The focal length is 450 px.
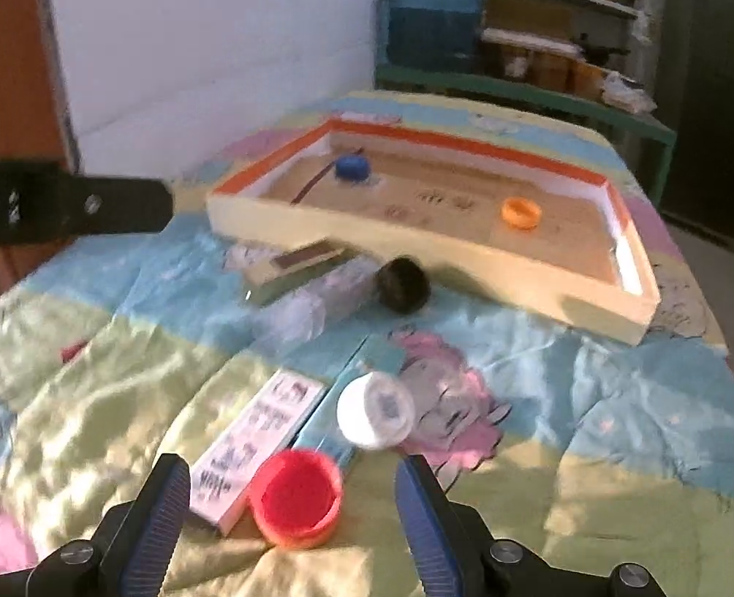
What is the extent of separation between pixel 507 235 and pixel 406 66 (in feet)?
3.134

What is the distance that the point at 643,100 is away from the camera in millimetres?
954

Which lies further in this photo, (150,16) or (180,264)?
(150,16)

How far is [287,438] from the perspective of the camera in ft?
0.543

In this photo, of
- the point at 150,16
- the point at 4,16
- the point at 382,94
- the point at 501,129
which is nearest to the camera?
the point at 4,16

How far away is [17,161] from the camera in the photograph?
0.069 meters

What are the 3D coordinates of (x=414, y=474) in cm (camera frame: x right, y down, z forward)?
(1.2, 4.1, 10.2)

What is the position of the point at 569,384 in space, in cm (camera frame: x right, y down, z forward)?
(10.5, 4.1, 21.1)

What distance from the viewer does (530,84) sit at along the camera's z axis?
1051 millimetres

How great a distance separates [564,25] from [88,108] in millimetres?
1215

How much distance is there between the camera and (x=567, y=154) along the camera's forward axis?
0.556 metres

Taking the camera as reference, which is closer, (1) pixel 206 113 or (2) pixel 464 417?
(2) pixel 464 417

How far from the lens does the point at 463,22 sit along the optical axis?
1006mm

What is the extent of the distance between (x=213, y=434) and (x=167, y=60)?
376mm

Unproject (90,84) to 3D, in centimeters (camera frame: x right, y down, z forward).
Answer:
(-21.5, -18.4, 28.8)

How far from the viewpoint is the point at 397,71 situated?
3.520ft

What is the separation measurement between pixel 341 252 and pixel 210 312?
3.29 inches

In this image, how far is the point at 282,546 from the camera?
0.136 m

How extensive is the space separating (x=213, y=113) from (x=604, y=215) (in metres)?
0.424

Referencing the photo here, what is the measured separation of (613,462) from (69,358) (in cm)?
27.7

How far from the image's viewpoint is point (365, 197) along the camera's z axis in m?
0.353

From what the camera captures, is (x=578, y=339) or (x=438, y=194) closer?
(x=578, y=339)

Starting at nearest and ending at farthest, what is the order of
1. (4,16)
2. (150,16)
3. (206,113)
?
(4,16)
(150,16)
(206,113)
